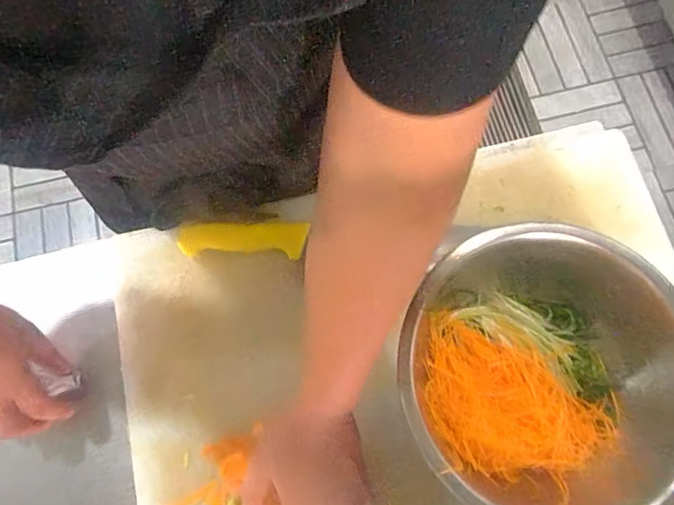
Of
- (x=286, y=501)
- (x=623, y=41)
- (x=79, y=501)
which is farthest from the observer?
(x=623, y=41)

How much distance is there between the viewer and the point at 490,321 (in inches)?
19.31

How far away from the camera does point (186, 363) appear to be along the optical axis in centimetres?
51.1

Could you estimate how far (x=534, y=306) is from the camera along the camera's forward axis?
49.6cm

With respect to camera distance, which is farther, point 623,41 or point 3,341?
point 623,41

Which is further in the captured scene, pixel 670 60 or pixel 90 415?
pixel 670 60

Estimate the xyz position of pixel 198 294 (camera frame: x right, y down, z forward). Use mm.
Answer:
(-153, 46, 524)

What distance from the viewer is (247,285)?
52.8cm

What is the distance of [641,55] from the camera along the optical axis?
5.414 ft

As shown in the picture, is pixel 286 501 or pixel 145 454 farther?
pixel 145 454

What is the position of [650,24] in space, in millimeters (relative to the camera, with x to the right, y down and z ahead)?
(1040, -755, 1608)

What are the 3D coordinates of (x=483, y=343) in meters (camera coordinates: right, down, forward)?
(0.144, 0.090, 0.478)

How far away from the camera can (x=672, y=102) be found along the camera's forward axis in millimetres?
1585

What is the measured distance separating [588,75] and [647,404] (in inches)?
60.47

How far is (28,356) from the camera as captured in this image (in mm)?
459

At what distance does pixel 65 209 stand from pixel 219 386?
0.34 m

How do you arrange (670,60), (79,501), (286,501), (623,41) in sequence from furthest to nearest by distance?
1. (623,41)
2. (670,60)
3. (79,501)
4. (286,501)

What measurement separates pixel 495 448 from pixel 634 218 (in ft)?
1.11

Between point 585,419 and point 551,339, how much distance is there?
8.4 cm

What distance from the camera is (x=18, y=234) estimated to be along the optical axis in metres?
0.61

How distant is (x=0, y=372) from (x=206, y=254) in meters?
0.22

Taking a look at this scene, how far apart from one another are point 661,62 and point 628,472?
1.63 m

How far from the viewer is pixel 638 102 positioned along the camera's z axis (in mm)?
1642
